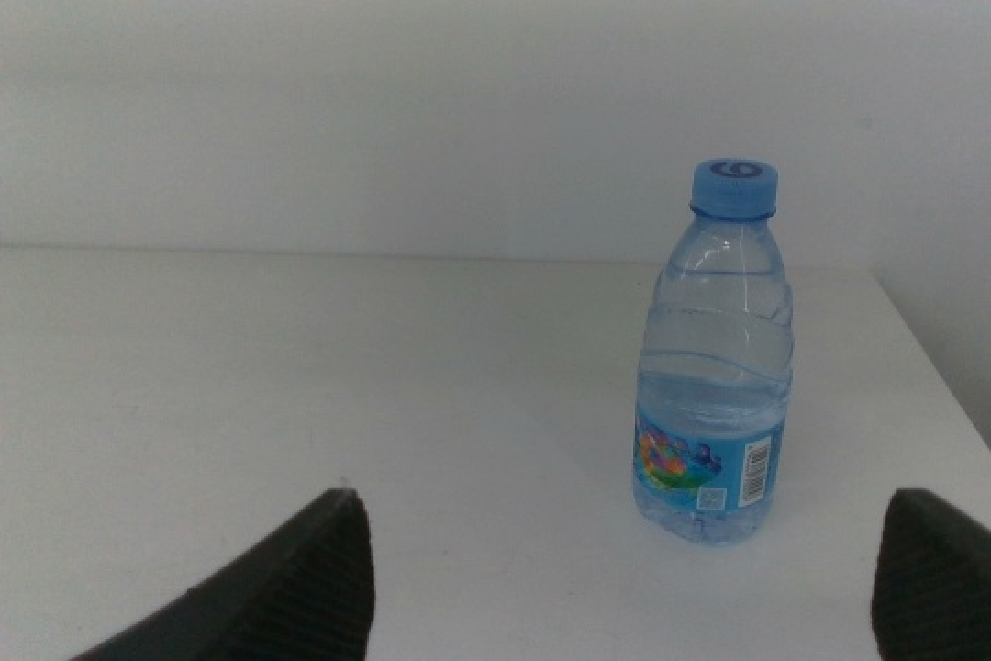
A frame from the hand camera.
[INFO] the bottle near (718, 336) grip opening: 6.0 cm.
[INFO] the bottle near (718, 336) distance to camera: 32.6 cm.
